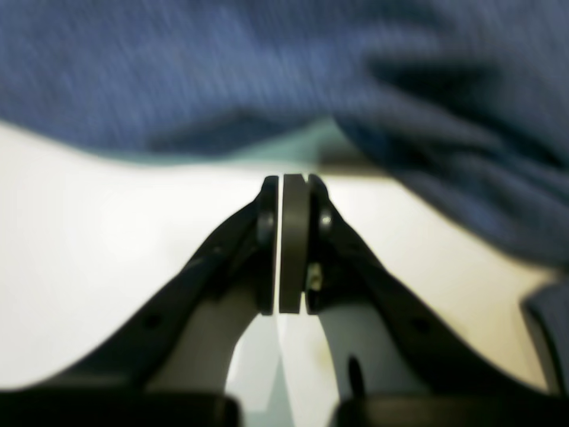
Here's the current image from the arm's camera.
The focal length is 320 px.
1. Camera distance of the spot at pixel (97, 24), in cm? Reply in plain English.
In camera coordinates, the spot at pixel (97, 24) has a depth of 17.2 centimeters.
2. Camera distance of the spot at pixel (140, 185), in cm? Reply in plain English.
In camera coordinates, the spot at pixel (140, 185) has a depth of 15.9 centimeters.
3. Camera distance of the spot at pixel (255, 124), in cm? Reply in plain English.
In camera coordinates, the spot at pixel (255, 124) has a depth of 16.6 centimeters.
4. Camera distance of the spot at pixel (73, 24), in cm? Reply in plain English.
In camera coordinates, the spot at pixel (73, 24) has a depth of 17.2 centimeters.
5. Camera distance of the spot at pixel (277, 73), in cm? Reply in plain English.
In camera coordinates, the spot at pixel (277, 73) has a depth of 17.1 centimeters.
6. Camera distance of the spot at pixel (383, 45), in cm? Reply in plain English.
In camera coordinates, the spot at pixel (383, 45) has a depth of 16.8 centimeters.
